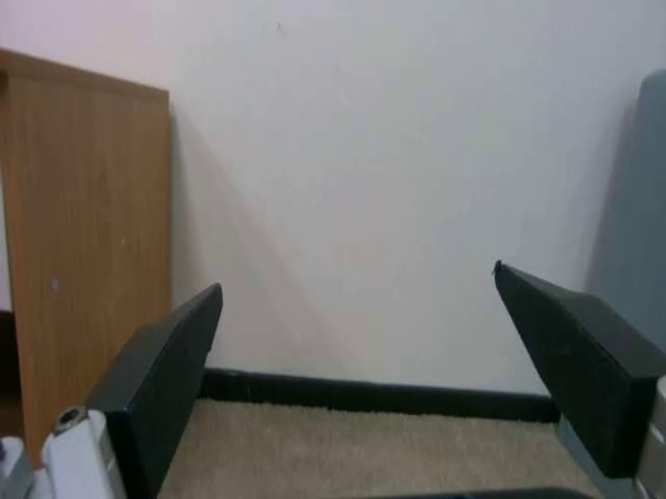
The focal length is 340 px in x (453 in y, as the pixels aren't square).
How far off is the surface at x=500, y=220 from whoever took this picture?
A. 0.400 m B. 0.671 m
B. 0.671 m

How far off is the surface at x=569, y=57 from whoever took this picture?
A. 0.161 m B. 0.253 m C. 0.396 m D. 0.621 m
D. 0.621 m

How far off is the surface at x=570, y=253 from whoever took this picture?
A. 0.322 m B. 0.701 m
B. 0.701 m

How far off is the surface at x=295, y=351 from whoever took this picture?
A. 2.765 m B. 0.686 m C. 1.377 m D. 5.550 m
B. 0.686 m

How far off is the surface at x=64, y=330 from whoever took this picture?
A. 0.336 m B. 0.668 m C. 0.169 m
A. 0.336 m

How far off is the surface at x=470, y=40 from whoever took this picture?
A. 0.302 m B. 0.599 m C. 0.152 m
B. 0.599 m

